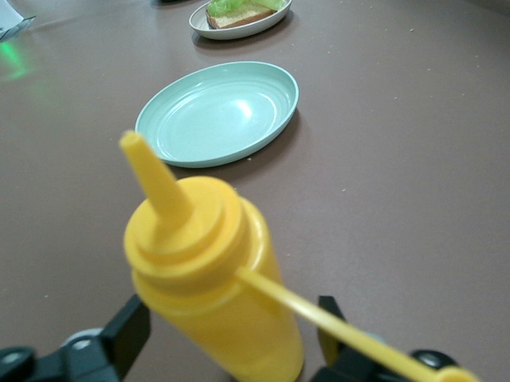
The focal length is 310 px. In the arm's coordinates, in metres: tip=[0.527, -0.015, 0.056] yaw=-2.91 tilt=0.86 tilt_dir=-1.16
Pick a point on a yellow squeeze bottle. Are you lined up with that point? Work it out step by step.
Yellow squeeze bottle: at (194, 232)
Spot straight below the gripper: (259, 338)
Offset right in the picture ≈ 0.013 m, after correcting for the viewing angle (in raw pixels, the point is left of the landing spot)
Offset up in the picture ≈ -0.016 m, after correcting for the viewing angle (in raw pixels, the point is above the landing spot)
Picture right, in the arm's axes = (cos(yaw), sin(yaw)) = (cos(-2.91), sin(-2.91)) = (-0.973, -0.230)
Picture up, in the arm's axes = (-sin(yaw), cos(yaw)) = (0.230, -0.973)
Move = offset right × picture right + offset up × picture up = 0.013 × (-0.973, -0.230) + (-0.016) × (0.230, -0.973) = (-0.016, 0.013) m
Target = tip + move = (0.527, -0.015) + (-0.016, 0.013) = (0.511, -0.002) m
Length of the move = √((-0.016)² + 0.013²) = 0.021 m
Lined up (within 0.02 m)? 0.021 ≥ 0.02, so no
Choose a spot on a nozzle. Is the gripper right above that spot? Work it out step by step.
Nozzle: at (172, 206)
Spot straight below the gripper: (259, 338)
Offset right in the picture ≈ 0.008 m, after correcting for the viewing angle (in raw pixels, the point is left of the landing spot)
Offset up in the picture ≈ -0.012 m, after correcting for the viewing angle (in raw pixels, the point is above the landing spot)
Picture right, in the arm's axes = (cos(yaw), sin(yaw)) = (cos(-2.91), sin(-2.91)) = (-0.973, -0.230)
Picture up, in the arm's axes = (-sin(yaw), cos(yaw)) = (0.230, -0.973)
Move = offset right × picture right + offset up × picture up = 0.008 × (-0.973, -0.230) + (-0.012) × (0.230, -0.973) = (-0.011, 0.010) m
Target = tip + move = (0.527, -0.015) + (-0.011, 0.010) = (0.516, -0.005) m
Length of the move = √((-0.011)² + 0.010²) = 0.015 m
Lined up (within 0.02 m)? 0.015 < 0.02, so yes
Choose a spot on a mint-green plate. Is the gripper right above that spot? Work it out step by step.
Mint-green plate: at (220, 113)
Spot straight below the gripper: (259, 338)
Offset right in the picture ≈ -0.042 m
Offset up in the picture ≈ 0.268 m
Picture right, in the arm's axes = (cos(yaw), sin(yaw)) = (cos(-2.91), sin(-2.91)) = (-0.973, -0.230)
Picture up, in the arm's axes = (-sin(yaw), cos(yaw)) = (0.230, -0.973)
Move = offset right × picture right + offset up × picture up = -0.042 × (-0.973, -0.230) + 0.268 × (0.230, -0.973) = (0.103, -0.251) m
Target = tip + move = (0.527, -0.015) + (0.103, -0.251) = (0.630, -0.266) m
Length of the move = √(0.103² + (-0.251)²) = 0.271 m
Lined up (within 0.02 m)? 0.271 ≥ 0.02, so no
